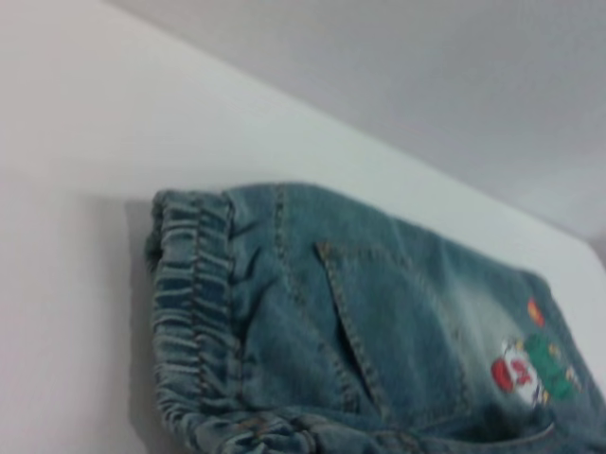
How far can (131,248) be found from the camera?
0.977ft

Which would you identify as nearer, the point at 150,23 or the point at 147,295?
the point at 147,295

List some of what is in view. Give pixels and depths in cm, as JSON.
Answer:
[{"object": "elastic waist", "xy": [190, 313], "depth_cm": 27.6}]

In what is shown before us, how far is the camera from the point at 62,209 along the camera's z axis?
0.922 feet

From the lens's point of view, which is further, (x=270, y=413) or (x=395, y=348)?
(x=395, y=348)

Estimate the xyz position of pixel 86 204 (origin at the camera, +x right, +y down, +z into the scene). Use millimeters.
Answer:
(-105, -13, 292)

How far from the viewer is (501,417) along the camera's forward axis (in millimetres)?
444

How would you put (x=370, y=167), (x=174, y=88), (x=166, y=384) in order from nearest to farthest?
(x=166, y=384)
(x=174, y=88)
(x=370, y=167)

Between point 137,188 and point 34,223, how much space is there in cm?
6.5

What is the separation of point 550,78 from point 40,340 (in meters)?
0.489

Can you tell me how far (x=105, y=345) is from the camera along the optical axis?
0.262 m

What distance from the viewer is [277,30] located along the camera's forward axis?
412mm

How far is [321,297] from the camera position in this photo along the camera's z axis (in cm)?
36.9

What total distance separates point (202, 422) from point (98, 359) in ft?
0.176

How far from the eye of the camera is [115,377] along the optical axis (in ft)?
0.846

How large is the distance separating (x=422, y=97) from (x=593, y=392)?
1.100 ft

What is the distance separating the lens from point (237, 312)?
299mm

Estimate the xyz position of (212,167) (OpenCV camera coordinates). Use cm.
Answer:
(-5.4, -4.1, 37.2)
